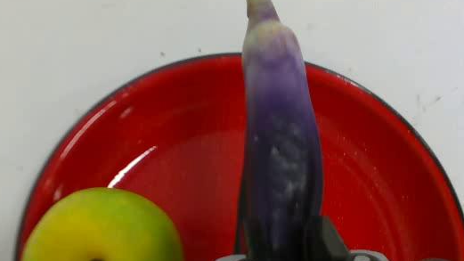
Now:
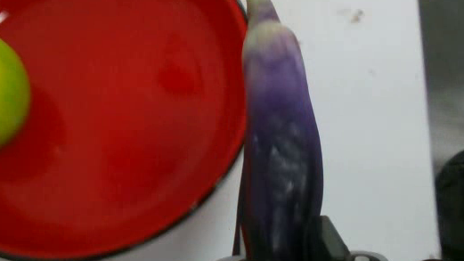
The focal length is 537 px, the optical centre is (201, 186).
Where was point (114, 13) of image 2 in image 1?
hidden
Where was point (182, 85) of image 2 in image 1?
out of view
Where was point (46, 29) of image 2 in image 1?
[189, 182]
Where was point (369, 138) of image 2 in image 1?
out of view
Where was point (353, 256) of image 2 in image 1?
on the gripper
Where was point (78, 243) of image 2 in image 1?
out of view
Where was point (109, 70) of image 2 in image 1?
hidden
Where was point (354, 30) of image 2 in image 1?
out of view
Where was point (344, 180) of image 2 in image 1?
out of view
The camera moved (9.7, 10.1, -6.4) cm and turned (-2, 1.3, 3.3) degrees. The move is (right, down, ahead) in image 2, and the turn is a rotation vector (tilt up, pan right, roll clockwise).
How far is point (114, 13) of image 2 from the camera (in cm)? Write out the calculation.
Same point in image 1: hidden, so can't triangulate
Estimated depth ~ 39.5 cm
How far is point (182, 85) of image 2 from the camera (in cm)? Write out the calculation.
Same point in image 1: out of view, so can't triangulate
Estimated depth ~ 37.6 cm
